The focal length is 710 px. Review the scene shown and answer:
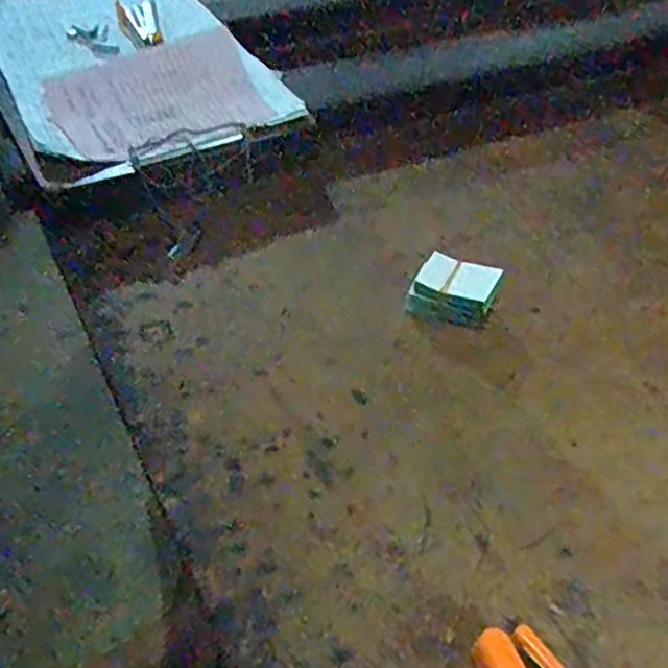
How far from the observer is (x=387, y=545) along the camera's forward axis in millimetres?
393

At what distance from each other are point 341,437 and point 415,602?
0.350 feet

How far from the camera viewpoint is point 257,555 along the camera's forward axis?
1.253 feet

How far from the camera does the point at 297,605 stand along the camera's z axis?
1.198ft

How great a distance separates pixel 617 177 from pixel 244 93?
0.357 m

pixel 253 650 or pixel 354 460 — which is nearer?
pixel 253 650

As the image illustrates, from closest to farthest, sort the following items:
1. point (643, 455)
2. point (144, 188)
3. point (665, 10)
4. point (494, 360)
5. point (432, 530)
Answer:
point (432, 530), point (643, 455), point (494, 360), point (144, 188), point (665, 10)

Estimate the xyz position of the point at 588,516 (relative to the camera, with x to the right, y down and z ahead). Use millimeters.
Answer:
(146, 104, 415)

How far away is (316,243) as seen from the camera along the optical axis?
0.566 meters

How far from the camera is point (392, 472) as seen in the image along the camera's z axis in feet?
1.392

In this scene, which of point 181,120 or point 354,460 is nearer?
point 354,460

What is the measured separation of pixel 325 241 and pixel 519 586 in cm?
29.7

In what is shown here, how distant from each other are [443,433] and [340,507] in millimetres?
84

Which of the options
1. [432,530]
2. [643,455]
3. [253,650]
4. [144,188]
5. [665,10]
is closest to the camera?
[253,650]

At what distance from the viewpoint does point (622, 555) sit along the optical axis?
0.399m

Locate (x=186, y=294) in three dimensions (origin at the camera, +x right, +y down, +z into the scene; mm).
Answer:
(-109, -29, 521)

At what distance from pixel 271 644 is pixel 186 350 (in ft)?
0.671

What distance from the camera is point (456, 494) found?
1.369 ft

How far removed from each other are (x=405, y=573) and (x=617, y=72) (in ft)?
2.278

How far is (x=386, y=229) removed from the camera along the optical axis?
58.7 cm

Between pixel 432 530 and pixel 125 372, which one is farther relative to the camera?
pixel 125 372

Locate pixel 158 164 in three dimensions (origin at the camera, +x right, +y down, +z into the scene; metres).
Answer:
(-0.142, -0.137, 0.566)

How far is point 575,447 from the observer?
1.481ft
